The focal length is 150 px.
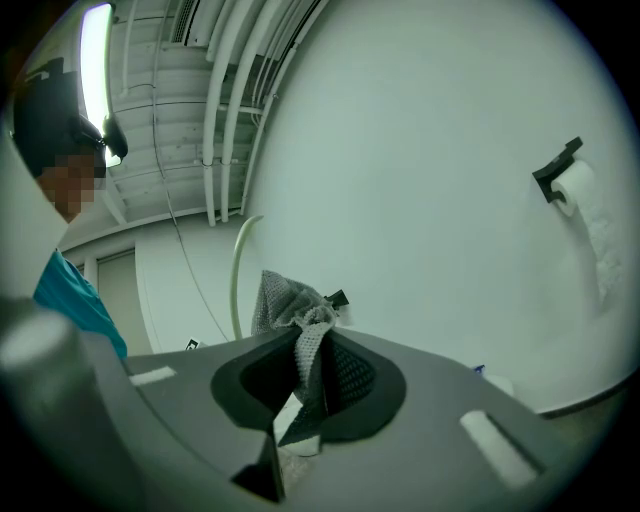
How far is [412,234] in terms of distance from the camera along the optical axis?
0.520m

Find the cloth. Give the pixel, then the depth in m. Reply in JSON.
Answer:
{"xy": [291, 299], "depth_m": 0.105}

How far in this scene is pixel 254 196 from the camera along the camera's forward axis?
5.105ft

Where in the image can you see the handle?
(235, 269)

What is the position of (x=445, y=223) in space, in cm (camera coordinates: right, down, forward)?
(43.4, -9.9, 41.9)

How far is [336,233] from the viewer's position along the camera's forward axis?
813 mm

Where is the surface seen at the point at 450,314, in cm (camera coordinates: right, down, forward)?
(51.1, 23.8, 44.6)

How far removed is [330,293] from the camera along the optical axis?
37.83 inches

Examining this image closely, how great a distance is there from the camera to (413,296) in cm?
56.0

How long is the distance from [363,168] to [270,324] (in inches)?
27.52

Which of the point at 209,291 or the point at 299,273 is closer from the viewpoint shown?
the point at 299,273

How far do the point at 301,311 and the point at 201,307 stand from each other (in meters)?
1.833

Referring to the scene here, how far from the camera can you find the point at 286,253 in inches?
50.37

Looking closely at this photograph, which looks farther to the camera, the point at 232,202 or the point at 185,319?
the point at 232,202

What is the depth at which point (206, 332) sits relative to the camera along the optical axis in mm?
1252

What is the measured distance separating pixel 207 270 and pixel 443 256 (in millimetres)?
2060

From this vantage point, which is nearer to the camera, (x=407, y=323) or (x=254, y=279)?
(x=407, y=323)

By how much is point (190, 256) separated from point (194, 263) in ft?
0.365

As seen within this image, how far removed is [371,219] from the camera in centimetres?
64.1
